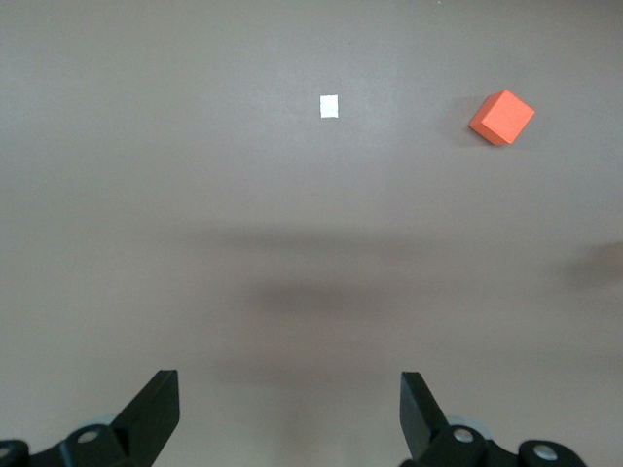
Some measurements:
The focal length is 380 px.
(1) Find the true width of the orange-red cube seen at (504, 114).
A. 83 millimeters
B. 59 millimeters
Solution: B.
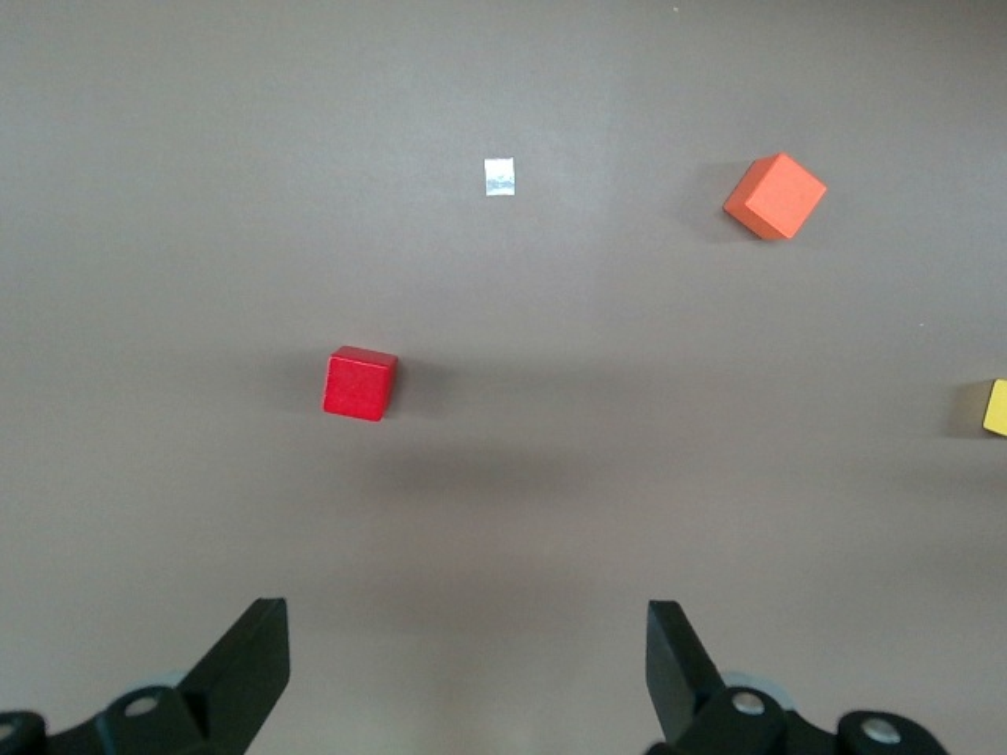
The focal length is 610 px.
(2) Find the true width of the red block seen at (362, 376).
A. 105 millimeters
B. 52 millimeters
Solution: B.
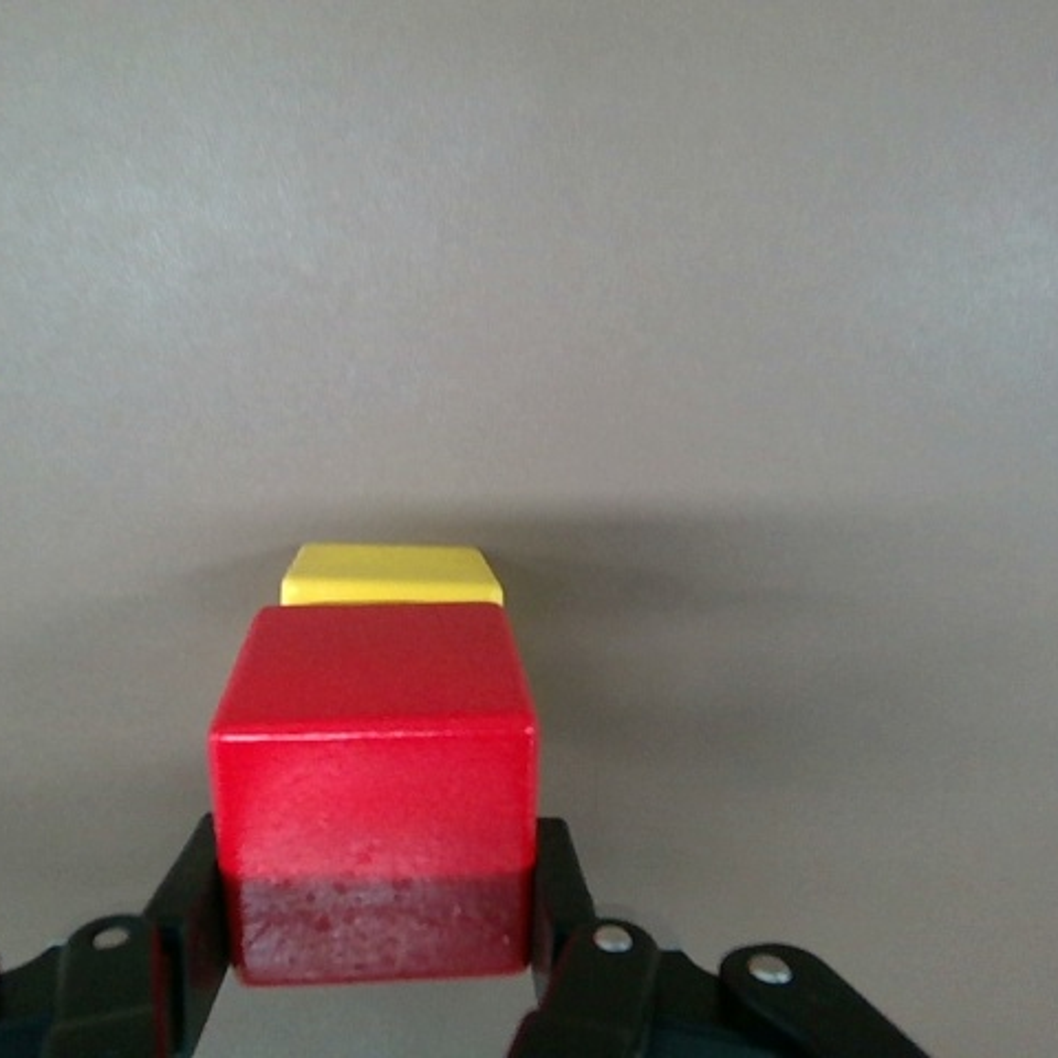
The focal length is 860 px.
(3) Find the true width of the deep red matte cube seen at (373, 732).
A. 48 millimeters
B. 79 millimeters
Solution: A.
